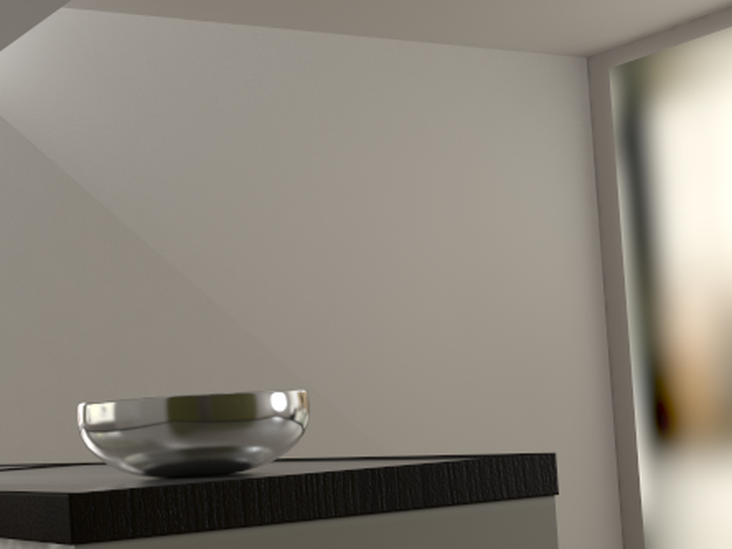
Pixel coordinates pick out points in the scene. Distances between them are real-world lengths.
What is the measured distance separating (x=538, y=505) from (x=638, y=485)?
4795mm

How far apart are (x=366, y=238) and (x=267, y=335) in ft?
2.06

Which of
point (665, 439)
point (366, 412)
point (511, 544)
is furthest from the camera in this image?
point (665, 439)

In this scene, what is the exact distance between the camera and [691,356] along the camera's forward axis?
20.4ft

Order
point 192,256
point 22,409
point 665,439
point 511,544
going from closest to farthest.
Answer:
point 511,544
point 22,409
point 192,256
point 665,439

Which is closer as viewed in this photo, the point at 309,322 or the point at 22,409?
the point at 22,409

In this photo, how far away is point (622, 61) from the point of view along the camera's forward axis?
21.6 feet

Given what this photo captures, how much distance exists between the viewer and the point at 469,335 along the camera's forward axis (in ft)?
20.4

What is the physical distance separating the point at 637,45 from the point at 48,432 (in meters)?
3.11

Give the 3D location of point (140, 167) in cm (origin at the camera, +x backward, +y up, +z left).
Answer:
(-543, 40, 84)

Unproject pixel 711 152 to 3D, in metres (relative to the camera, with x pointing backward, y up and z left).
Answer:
(-6.13, 0.49, -1.41)

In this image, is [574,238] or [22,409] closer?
[22,409]

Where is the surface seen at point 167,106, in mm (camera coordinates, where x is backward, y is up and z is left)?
(-5526, 634, 752)

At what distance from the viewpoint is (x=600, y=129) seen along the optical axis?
6.70 m

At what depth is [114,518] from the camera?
151cm

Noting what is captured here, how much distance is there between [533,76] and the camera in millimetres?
6579

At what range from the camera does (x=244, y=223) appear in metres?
5.66

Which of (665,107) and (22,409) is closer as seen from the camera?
(22,409)

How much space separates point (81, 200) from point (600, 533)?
2.79 metres

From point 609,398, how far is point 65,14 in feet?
9.67

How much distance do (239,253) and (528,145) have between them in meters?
1.56

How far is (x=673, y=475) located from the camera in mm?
6286

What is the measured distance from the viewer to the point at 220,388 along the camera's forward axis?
5.51 meters
